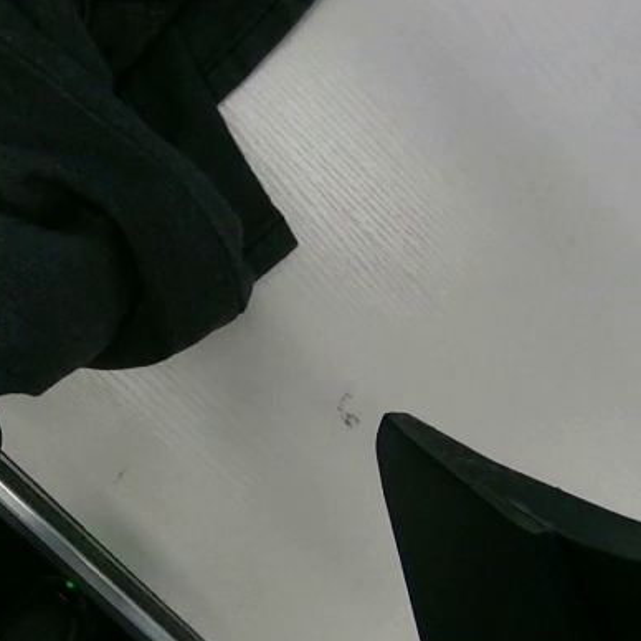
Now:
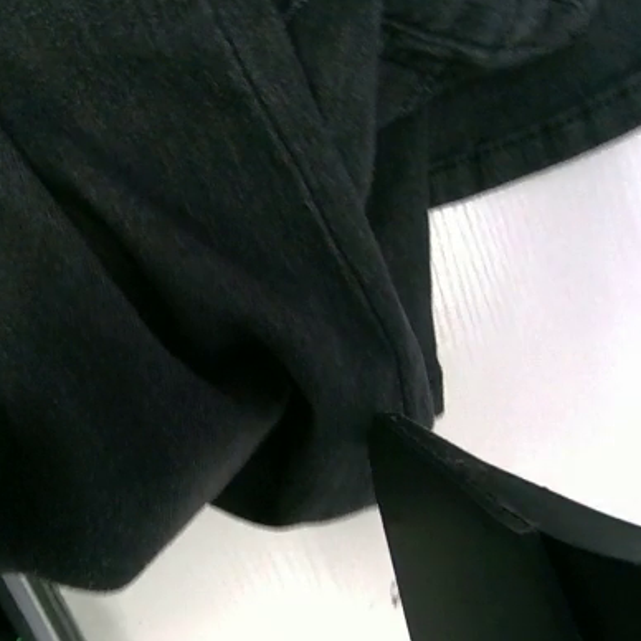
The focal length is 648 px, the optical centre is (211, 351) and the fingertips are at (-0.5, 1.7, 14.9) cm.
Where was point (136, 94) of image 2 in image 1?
out of view
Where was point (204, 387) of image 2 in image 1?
[47, 235]
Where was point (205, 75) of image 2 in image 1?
out of view
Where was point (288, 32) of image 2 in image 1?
out of view
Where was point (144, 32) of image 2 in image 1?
out of view
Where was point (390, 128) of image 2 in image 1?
[149, 50]
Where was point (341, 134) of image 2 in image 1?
[67, 43]
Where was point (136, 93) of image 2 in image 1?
out of view
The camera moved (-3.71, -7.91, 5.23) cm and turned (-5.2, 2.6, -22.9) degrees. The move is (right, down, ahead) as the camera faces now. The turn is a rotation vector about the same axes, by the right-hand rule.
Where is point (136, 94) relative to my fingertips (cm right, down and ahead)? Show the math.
In image 1: out of view, so can't triangulate
Depth by eye ~ 13.7 cm
Right of the camera = (x - centre x) * depth / focal length = (136 - 211) * 13.7 / 648 = -1.6 cm
Down from the camera = (y - centre y) * depth / focal length = (94 - 351) * 13.7 / 648 = -5.4 cm
From the fingertips = (right, down, depth) - fingertips = (-1.6, -5.4, 13.7) - (-0.5, 1.7, 14.9) = (-1.1, -7.1, -1.2) cm
Between the fingers? no
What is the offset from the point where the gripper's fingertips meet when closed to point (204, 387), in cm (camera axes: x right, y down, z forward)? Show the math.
In image 1: (47, 235)
Lens distortion: small
Corrected for the turn = (47, 235) rotated by (5.2, -2.6, 22.9) degrees = (84, 110)
Parallax in y = 110 - 387 = -277 px
Pixels from centre = 110 - 351 = -241 px
Depth = (focal length * move down - pixels from centre * move ahead) / parallax = (648 * (-7.91) - (-241) * 5.23) / (-277) = (-5125.68 - (-1260.43)) / (-277) = -3865.25 / (-277) = 14.0 cm
Right of the camera = (x - centre x) * depth / focal length = (204 - 211) * 14.0 / 648 = -0.2 cm
Down from the camera = (y - centre y) * depth / focal length = (387 - 351) * 14.0 / 648 = 0.8 cm
From the fingertips = (right, down, depth) - fingertips = (-0.2, 0.8, 14.0) - (-0.5, 1.7, 14.9) = (0.3, -0.9, -0.9) cm
Between the fingers? maybe
